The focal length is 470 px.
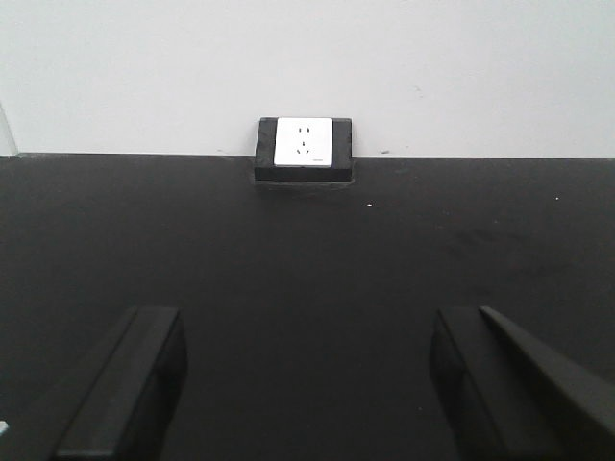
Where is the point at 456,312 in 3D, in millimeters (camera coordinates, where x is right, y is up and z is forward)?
(33, -22, 109)

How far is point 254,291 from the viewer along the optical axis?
523mm

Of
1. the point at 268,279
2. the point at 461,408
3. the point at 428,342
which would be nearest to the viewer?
the point at 461,408

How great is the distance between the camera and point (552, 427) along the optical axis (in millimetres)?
78

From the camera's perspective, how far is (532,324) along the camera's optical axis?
478mm

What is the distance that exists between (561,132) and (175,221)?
0.604 metres

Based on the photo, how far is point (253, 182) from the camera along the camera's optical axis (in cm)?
72.7

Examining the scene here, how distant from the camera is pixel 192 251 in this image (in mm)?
585

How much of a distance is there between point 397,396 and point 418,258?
7.71 inches

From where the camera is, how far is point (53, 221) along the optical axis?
64.0 centimetres

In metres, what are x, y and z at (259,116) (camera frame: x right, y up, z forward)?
(-0.081, 0.160, 0.769)

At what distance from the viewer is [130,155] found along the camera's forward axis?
0.809 metres

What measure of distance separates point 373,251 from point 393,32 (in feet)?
1.082

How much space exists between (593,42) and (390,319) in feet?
1.688

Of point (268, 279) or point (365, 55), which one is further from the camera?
point (365, 55)

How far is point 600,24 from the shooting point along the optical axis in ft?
2.196

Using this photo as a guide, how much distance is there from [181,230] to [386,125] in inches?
14.38

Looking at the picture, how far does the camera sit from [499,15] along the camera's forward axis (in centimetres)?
67.2

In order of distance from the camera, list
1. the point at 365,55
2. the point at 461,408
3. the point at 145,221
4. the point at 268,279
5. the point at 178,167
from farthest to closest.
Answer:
the point at 178,167 > the point at 365,55 > the point at 145,221 > the point at 268,279 > the point at 461,408

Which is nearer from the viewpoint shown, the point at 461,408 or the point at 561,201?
the point at 461,408

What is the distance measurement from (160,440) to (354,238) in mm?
514

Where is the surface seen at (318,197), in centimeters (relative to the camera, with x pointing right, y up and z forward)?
(1.3, 2.7, 68.7)
